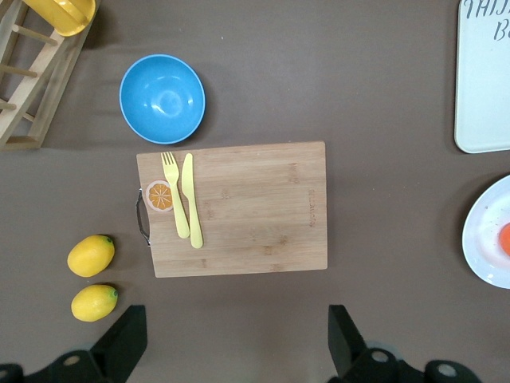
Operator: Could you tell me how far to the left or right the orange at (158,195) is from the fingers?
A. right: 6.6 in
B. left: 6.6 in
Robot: B.
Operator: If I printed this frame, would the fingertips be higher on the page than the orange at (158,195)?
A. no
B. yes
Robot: A.
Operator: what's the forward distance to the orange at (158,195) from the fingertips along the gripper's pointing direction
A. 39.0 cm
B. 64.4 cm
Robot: A.
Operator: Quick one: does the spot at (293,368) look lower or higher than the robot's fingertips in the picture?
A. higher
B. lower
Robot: B.
